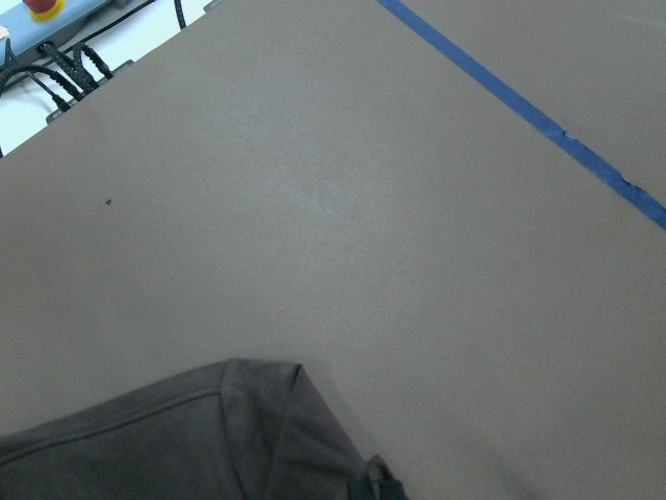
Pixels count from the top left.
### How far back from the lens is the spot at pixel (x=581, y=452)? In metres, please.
0.206 metres

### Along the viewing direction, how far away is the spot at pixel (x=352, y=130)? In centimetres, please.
28.1 centimetres

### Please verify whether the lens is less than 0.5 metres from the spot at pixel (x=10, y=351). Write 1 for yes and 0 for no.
1

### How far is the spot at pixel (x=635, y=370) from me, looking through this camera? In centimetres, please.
21.5 centimetres

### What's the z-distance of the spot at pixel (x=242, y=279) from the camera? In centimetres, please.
25.5 centimetres

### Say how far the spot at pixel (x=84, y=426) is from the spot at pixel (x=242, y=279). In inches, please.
4.1 inches

